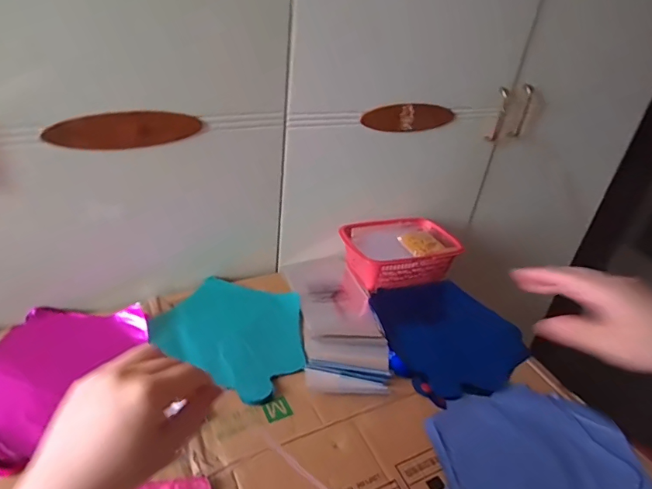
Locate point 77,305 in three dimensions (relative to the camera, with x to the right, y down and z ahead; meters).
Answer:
(-0.393, 0.096, 0.706)

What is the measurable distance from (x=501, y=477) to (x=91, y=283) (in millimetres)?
647

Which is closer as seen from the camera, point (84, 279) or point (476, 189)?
point (84, 279)

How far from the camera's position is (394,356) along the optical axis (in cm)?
66.7

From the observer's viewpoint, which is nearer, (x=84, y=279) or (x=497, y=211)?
(x=84, y=279)

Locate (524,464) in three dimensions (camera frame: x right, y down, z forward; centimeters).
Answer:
(25.4, 28.2, 57.3)

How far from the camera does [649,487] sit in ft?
1.84

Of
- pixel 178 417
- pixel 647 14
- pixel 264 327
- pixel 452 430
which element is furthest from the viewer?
pixel 647 14

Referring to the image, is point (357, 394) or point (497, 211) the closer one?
point (357, 394)

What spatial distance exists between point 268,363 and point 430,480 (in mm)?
256

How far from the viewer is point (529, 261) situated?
143.0 centimetres

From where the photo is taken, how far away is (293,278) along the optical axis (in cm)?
82.3

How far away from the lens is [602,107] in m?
1.33

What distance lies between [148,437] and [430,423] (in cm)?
42.2

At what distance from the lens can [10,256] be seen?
63.9 cm

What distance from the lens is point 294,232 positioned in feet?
3.71

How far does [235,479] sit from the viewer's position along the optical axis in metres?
0.50

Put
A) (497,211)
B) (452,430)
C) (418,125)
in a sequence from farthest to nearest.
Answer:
(497,211) > (418,125) > (452,430)

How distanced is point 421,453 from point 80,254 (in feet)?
1.86

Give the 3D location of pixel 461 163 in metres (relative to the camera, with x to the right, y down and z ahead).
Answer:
(0.303, -0.181, 0.998)

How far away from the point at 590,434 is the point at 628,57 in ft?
3.29

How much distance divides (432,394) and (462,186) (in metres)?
0.56

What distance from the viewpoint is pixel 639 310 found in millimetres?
351
